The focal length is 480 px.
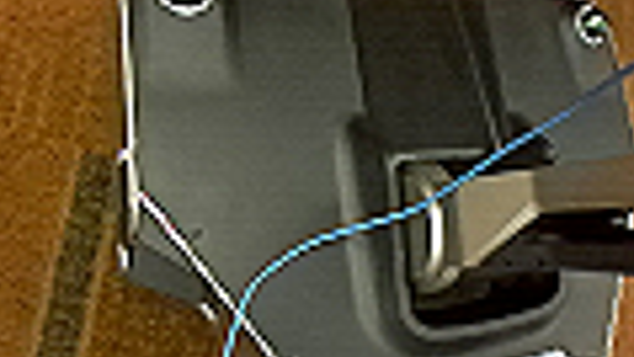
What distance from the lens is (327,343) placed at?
0.433 metres

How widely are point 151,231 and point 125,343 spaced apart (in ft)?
1.137

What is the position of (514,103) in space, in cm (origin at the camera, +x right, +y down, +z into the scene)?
(24.1, -9.2, 57.1)

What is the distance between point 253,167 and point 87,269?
0.371 metres

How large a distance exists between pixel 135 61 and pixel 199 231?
0.162m

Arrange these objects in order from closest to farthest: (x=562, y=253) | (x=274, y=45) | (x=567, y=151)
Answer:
(x=562, y=253), (x=274, y=45), (x=567, y=151)

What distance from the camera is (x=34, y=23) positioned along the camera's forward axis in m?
0.698

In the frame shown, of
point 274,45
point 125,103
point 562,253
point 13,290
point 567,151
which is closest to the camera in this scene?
point 562,253

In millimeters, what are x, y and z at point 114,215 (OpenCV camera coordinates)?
(-279, 52, 706)

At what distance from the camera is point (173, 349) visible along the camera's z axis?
71.4 centimetres

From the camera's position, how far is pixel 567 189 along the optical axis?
0.304 meters

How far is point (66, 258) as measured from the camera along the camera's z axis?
68.8 cm

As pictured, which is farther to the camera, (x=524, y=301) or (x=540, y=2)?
(x=540, y=2)

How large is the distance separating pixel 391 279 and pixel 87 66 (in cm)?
53.3

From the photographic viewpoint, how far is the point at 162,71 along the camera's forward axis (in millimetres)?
451

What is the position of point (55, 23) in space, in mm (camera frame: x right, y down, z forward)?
(-356, -213, 705)

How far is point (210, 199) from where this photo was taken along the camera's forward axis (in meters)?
0.438

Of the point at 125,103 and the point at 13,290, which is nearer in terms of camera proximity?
the point at 125,103

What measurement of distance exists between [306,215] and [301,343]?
11.3 cm

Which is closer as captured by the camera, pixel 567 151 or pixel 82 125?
pixel 567 151

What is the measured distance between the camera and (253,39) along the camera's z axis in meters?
0.482

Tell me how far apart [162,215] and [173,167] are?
0.043 metres

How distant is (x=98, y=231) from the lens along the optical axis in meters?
0.700
